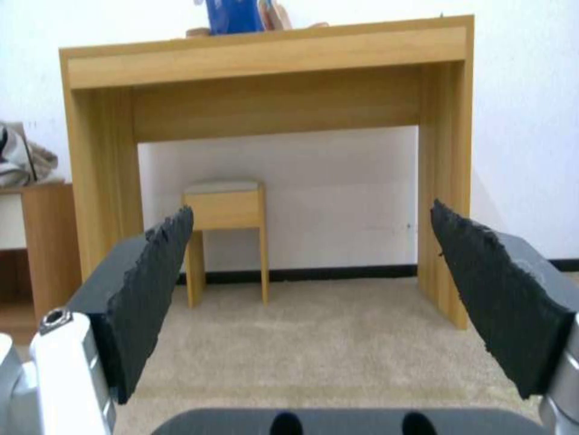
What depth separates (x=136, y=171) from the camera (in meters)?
1.405

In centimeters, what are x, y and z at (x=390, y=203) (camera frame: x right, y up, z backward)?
(50.1, 5.4, -146.4)

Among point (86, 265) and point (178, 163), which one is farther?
point (178, 163)

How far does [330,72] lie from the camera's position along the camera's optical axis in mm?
1283

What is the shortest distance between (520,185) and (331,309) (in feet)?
3.395

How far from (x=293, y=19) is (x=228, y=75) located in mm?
573

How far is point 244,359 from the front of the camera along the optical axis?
0.932 meters

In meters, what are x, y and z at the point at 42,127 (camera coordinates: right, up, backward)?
(-1.296, 0.355, -1.532)

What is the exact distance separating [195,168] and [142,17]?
1.993 ft

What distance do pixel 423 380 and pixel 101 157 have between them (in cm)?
128.9

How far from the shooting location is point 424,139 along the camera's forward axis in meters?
1.268

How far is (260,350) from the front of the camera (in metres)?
0.974

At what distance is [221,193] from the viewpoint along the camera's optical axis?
1237 mm

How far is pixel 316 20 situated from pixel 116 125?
3.235ft

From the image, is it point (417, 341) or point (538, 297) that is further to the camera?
point (417, 341)

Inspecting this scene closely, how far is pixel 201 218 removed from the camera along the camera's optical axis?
1.246 m

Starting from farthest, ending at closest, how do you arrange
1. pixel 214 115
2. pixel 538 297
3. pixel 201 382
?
pixel 214 115 > pixel 201 382 > pixel 538 297

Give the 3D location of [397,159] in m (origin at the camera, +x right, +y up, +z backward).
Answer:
(0.528, 0.218, -1.446)

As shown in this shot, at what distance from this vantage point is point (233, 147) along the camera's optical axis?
1491 mm

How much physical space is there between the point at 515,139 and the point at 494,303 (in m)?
1.668

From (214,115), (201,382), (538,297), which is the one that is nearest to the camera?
(538,297)

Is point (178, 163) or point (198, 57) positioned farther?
point (178, 163)

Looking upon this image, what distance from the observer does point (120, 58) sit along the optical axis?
3.401 ft
